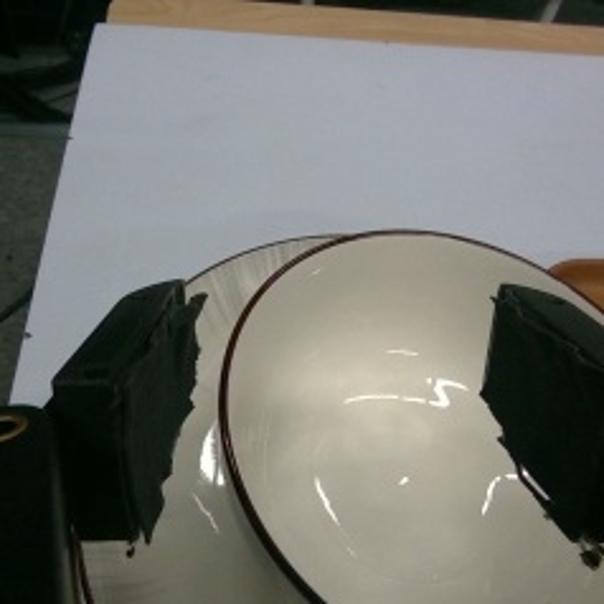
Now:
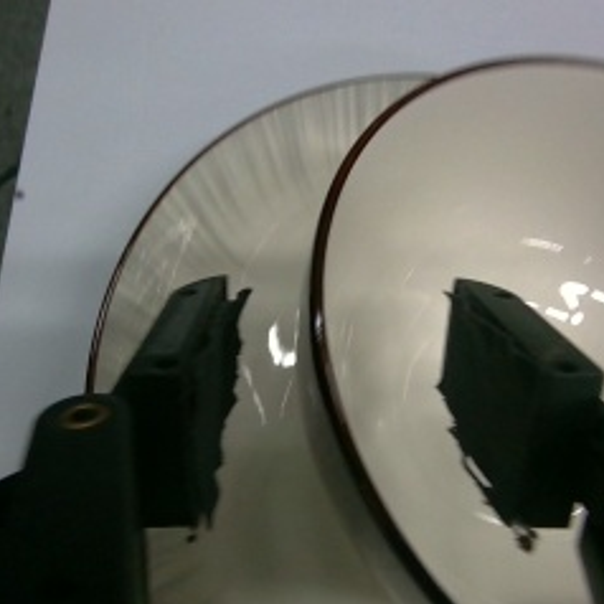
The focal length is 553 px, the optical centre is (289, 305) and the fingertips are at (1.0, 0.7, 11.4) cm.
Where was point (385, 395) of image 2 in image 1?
[297, 482]
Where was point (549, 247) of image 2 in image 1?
[418, 355]
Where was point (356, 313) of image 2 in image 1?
[270, 418]
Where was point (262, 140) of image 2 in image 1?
[211, 289]
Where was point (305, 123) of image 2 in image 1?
[243, 274]
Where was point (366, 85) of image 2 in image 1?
[287, 244]
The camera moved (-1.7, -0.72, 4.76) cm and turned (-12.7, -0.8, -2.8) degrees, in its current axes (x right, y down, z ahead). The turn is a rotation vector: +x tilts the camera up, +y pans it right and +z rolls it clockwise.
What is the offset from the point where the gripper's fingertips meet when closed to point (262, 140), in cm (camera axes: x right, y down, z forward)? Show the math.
Match in image 1: (211, 289)
Lens distortion: small
Without the rotation = (211, 289) rotated by (12.7, 0.8, 2.8) degrees = (220, 160)
Disparity in x = 220 − 262 = -42 px
Pixels from centre = 220 − 289 = -69 px
Depth = (focal length × move right − pixels from centre × move ahead) ÷ disparity = (553 × (-1.7) − (-69) × 4.76) ÷ (-42) = (-940.1 − (-328.44)) ÷ (-42) = -611.66 ÷ (-42) = 14.6 cm
Right of the camera = (x − centre x) × depth ÷ focal length = (262 − 289) × 14.6 ÷ 553 = -0.7 cm
Down from the camera = (y − centre y) × depth ÷ focal length = (140 − 305) × 14.6 ÷ 553 = -4.4 cm
From the fingertips = (right, down, depth) − fingertips = (-0.7, -4.4, 14.6) − (1.0, 0.7, 11.4) = (-1.7, -5.1, 3.2) cm
Is that point where the fingertips would close? no
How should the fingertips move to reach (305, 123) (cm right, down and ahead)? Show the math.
Match in image 1: (243, 274)
Lens distortion: small
Without the rotation = (243, 274) rotated by (12.7, 0.8, 2.8) degrees = (254, 145)
Disparity in x = 254 − 305 = -51 px
Pixels from centre = 254 − 289 = -35 px
Depth = (focal length × move right − pixels from centre × move ahead) ÷ disparity = (553 × (-1.7) − (-35) × 4.76) ÷ (-51) = (-940.1 − (-166.6)) ÷ (-51) = -773.5 ÷ (-51) = 15.2 cm
Right of the camera = (x − centre x) × depth ÷ focal length = (305 − 289) × 15.2 ÷ 553 = 0.4 cm
Down from the camera = (y − centre y) × depth ÷ focal length = (123 − 305) × 15.2 ÷ 553 = -5.0 cm
From the fingertips = (right, down, depth) − fingertips = (0.4, -5.0, 15.2) − (1.0, 0.7, 11.4) = (-0.6, -5.7, 3.8) cm
Is that point where the fingertips would close? no
